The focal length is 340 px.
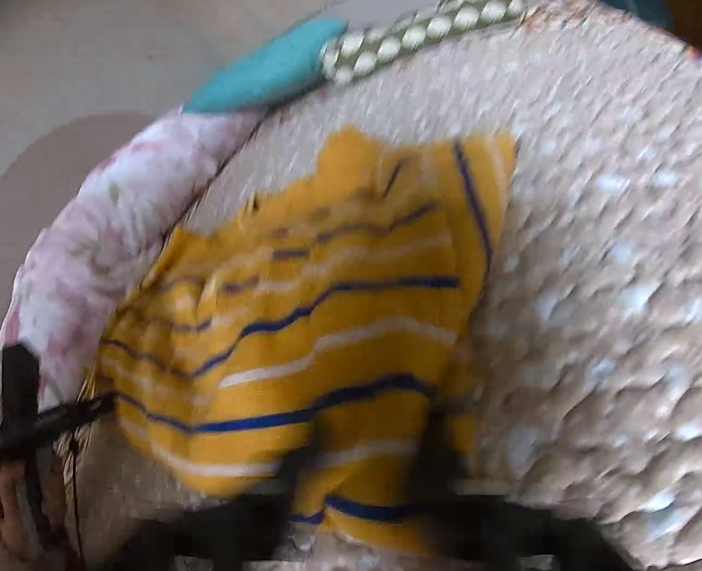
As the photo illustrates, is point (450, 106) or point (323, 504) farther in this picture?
point (450, 106)

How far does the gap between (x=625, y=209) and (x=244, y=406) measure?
20.9 cm

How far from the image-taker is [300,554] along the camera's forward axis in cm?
11.1

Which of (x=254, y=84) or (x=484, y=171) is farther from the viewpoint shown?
(x=254, y=84)

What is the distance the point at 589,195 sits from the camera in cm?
14.5

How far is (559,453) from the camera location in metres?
0.087

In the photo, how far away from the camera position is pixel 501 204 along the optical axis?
157 mm

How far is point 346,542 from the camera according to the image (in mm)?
106

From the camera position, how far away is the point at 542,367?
0.110 meters

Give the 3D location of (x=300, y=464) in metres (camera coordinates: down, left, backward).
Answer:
(0.049, 0.015, -0.083)

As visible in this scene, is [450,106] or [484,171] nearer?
[484,171]

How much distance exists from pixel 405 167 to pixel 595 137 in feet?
0.448

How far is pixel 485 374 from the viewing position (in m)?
0.122

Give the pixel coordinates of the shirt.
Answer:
(324, 307)

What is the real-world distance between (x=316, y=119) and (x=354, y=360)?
1.645 feet

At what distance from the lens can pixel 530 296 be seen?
0.432ft

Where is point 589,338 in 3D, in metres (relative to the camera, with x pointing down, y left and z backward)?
(0.017, -0.092, -0.105)

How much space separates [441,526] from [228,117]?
2.910 ft
